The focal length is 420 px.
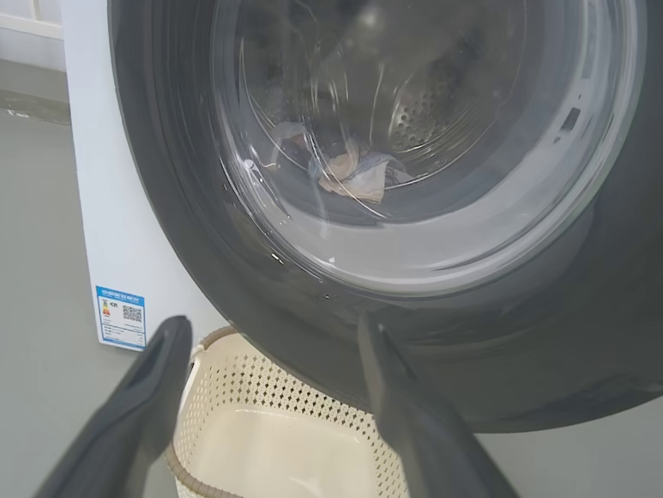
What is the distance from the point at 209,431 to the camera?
0.544 m

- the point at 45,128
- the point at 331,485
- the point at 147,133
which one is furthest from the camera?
the point at 45,128

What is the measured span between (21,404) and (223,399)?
26.2 centimetres

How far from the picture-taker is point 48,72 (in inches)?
43.14

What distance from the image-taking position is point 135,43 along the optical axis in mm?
328

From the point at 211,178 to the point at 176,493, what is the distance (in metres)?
0.371

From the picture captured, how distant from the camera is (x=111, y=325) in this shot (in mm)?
561

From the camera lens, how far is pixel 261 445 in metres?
0.561

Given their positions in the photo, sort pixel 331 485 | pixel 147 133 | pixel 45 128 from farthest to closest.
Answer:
pixel 45 128 > pixel 331 485 > pixel 147 133

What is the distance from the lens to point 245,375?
0.565m

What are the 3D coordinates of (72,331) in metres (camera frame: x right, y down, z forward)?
(-0.399, 0.129, 0.606)

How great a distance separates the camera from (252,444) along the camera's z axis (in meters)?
0.558

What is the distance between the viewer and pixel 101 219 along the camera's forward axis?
1.509 feet

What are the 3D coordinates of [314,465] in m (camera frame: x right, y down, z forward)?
(-0.023, 0.292, 0.561)

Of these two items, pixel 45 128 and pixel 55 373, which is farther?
pixel 45 128

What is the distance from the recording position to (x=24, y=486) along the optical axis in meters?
0.421

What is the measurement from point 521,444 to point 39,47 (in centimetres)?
144.0

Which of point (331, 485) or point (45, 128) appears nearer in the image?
point (331, 485)

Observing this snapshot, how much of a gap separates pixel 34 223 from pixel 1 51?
688 mm

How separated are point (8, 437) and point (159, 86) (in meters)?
0.458

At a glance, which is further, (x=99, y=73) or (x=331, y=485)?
(x=331, y=485)

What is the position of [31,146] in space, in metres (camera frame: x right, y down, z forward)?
(-0.726, -0.250, 0.934)

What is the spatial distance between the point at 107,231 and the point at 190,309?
143 mm
